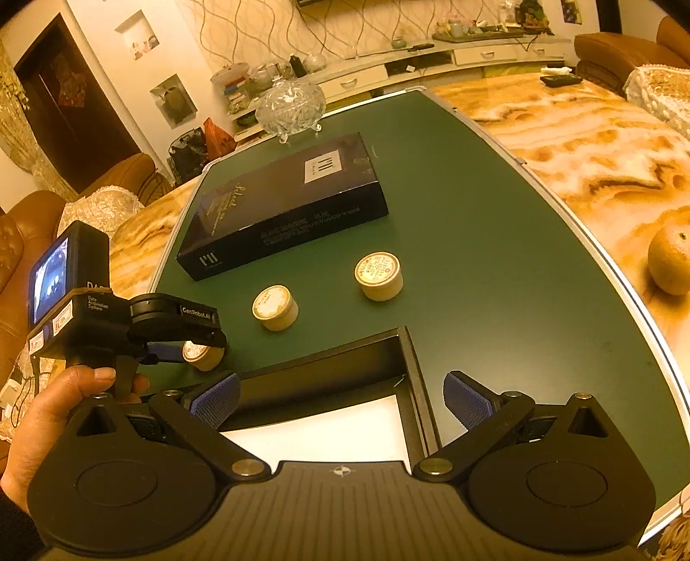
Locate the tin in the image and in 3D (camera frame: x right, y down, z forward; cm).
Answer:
(203, 355), at (-13.5, 5.7, 29.0)

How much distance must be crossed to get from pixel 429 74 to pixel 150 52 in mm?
1816

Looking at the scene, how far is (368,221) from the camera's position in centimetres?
36.5

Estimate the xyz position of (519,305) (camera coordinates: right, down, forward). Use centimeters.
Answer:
(14.7, 0.7, 23.9)

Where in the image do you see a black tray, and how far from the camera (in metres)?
(331, 355), 0.204 metres

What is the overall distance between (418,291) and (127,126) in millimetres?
2526

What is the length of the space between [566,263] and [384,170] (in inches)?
11.03

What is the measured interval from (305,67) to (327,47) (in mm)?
215

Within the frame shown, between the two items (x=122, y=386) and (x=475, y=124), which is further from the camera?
(x=475, y=124)

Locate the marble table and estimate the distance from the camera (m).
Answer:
(561,137), 0.385 m

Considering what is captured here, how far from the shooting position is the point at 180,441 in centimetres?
6.6

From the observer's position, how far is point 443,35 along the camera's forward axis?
1.468 metres

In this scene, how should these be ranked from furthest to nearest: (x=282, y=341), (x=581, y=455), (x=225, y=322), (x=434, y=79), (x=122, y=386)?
1. (x=434, y=79)
2. (x=225, y=322)
3. (x=282, y=341)
4. (x=122, y=386)
5. (x=581, y=455)

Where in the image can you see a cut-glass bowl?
(290,103)

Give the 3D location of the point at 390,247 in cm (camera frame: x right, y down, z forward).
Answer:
(5.1, -5.1, 32.9)

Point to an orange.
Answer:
[670, 260]

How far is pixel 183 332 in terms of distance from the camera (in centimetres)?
22.3

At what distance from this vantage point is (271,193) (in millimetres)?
389

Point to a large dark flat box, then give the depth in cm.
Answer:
(284, 202), 36.2 cm

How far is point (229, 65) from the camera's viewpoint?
1.565m

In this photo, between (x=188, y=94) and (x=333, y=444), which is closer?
(x=333, y=444)

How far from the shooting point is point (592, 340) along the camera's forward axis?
7.69 inches

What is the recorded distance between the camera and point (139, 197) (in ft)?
4.149
